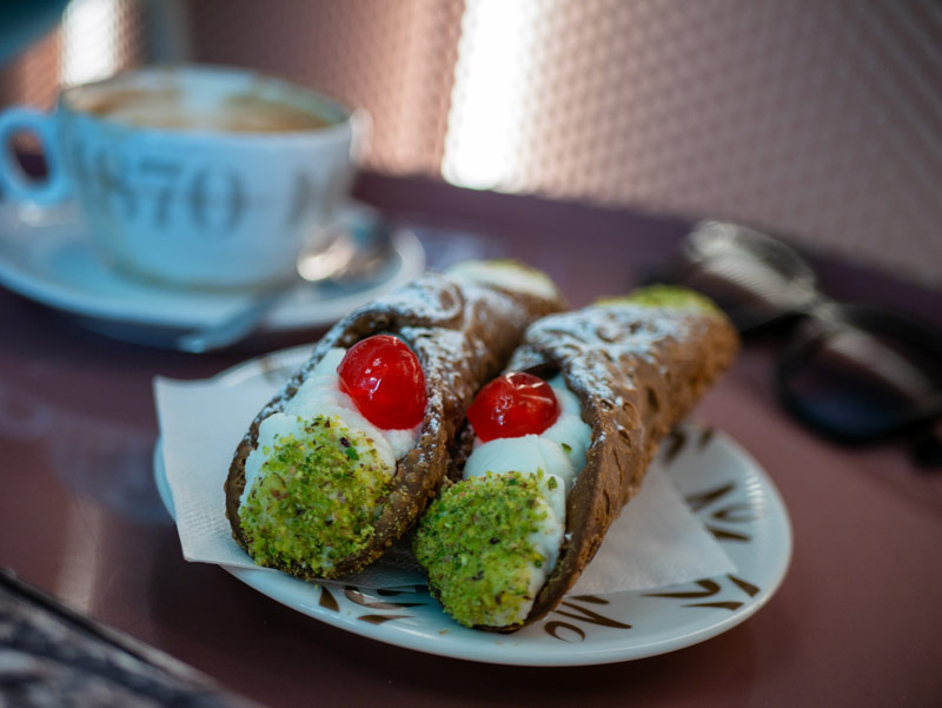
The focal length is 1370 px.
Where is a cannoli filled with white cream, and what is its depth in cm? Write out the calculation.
Location: (376, 419)
Endpoints: (253, 556), (512, 264)
Span in pixels = √((512 - 253)² + (556 - 264)²) = 390 px
Physical span ≈ 9.5 cm
Depth = focal length × physical span / span in pixels = 1370 × 9.5 / 390 = 33.4 cm
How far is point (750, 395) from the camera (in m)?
0.504
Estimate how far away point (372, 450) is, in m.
0.326
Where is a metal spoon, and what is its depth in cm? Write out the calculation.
Location: (311, 271)
Endpoints: (179, 349), (389, 229)
Span in pixels = √((389 - 179)² + (349 - 229)²) = 242 px
Physical span ≈ 9.3 cm
Depth = focal length × physical span / span in pixels = 1370 × 9.3 / 242 = 52.6 cm
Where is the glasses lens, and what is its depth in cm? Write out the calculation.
Location: (745, 273)
Endpoints: (683, 245), (813, 300)
Span in pixels = √((813 - 683)² + (300 - 245)²) = 141 px
Physical span ≈ 5.9 cm
Depth = focal length × physical span / span in pixels = 1370 × 5.9 / 141 = 57.3 cm
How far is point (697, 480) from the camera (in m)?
0.407
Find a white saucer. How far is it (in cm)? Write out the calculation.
Location: (577, 619)
Endpoints: (224, 567), (789, 562)
Span in pixels = √((789 - 224)² + (567 - 562)²) = 565 px
Physical span ≈ 13.9 cm
Depth = focal length × physical span / span in pixels = 1370 × 13.9 / 565 = 33.7 cm
